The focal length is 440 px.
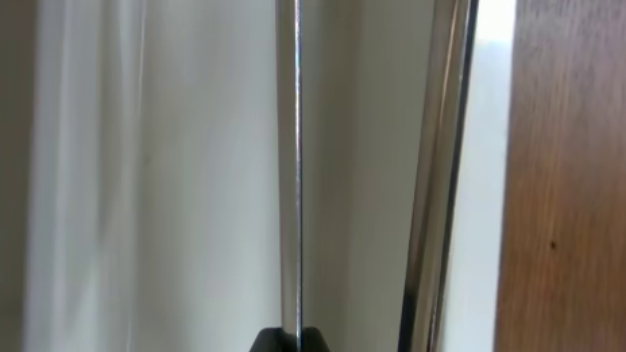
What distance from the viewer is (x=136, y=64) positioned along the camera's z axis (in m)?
0.139

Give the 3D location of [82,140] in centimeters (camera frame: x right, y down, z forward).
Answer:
(-7.2, -1.1, 13.4)

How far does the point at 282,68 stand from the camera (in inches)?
5.98

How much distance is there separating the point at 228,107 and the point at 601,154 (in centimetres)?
15.9

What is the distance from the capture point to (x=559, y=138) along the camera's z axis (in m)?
0.186

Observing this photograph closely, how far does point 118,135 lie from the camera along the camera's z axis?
137 mm

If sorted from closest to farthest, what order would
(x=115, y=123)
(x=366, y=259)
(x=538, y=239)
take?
(x=115, y=123)
(x=366, y=259)
(x=538, y=239)

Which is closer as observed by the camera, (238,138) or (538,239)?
(238,138)

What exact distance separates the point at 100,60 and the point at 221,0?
0.044 m

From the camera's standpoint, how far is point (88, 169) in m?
0.134

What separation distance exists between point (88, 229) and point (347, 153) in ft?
0.295

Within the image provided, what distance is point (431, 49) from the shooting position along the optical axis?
16.5cm

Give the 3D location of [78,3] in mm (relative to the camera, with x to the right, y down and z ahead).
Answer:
(-72, -53, 134)

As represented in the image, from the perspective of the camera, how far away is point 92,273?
5.30 inches

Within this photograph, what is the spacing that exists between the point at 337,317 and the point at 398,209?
0.148 feet

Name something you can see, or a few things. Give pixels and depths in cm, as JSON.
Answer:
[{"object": "knife", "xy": [296, 143], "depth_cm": 15.3}]

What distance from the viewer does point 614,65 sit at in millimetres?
194

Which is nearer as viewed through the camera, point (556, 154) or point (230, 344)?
point (230, 344)
